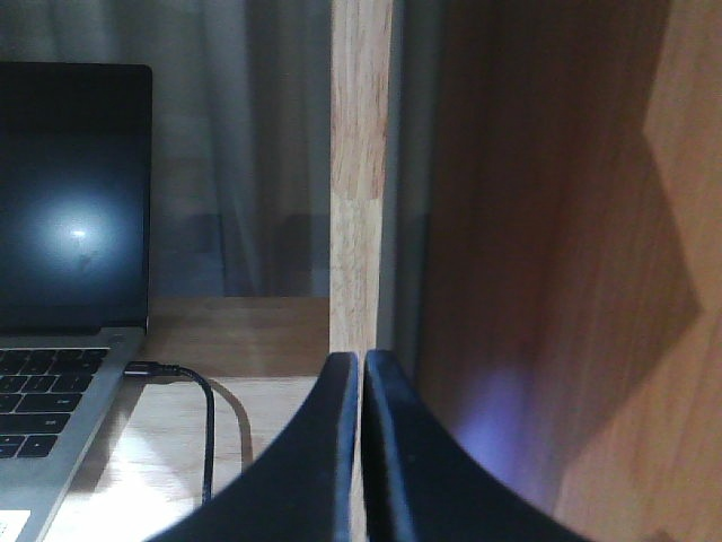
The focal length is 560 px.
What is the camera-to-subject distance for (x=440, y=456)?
0.08m

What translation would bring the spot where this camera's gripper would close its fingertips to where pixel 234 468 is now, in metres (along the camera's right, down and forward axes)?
(-0.076, 0.099, 0.216)

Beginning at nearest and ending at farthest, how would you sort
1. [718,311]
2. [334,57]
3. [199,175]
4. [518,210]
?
[334,57] → [718,311] → [518,210] → [199,175]

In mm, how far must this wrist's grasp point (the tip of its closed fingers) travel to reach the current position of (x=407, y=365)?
577

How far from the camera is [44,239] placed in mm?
457

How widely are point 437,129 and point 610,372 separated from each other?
35.7cm

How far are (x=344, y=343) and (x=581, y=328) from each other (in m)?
0.20

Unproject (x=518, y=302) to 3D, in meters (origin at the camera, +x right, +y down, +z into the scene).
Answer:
(0.125, 0.039, 0.442)

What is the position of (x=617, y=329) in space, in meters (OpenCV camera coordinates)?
(0.151, 0.045, 0.330)

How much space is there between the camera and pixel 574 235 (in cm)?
36.6

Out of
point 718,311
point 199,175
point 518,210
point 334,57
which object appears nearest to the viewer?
point 334,57

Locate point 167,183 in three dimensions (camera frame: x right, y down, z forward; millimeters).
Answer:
(-202, -73, 587)

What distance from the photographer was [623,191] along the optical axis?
32.0 cm

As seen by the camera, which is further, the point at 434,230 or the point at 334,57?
the point at 434,230

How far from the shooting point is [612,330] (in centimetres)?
33.5

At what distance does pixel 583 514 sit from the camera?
38.0cm

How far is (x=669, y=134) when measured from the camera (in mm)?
289

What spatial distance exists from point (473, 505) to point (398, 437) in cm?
1.9

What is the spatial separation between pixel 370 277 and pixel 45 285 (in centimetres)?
35.3

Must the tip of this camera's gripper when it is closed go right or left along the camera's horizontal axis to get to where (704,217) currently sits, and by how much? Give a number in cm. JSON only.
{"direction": "right", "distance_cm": 16.6}

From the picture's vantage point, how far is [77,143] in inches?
18.35

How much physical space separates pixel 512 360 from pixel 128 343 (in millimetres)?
306

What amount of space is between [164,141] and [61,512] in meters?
0.37

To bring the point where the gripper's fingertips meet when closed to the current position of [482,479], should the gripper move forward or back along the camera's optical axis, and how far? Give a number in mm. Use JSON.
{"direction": "back", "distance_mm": 48}

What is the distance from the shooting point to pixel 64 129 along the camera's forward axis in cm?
46.6

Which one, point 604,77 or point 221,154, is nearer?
point 604,77

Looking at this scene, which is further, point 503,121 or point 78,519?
point 503,121
